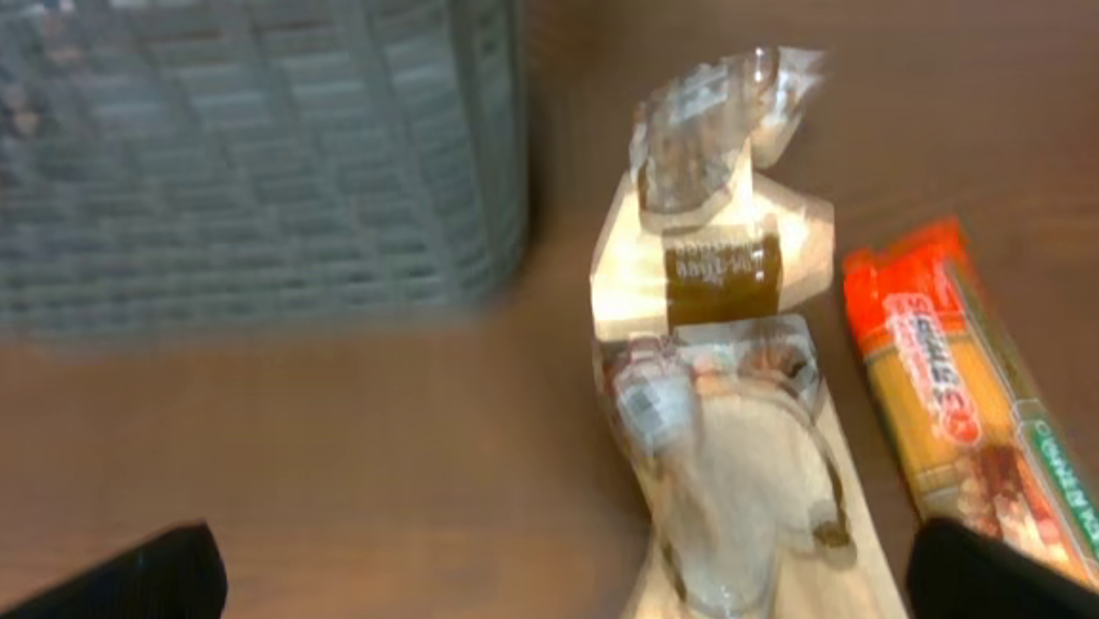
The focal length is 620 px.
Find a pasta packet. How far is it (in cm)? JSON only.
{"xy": [987, 465], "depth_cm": 28.8}
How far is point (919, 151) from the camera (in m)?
0.445
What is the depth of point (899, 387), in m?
0.316
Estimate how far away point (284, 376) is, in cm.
37.6
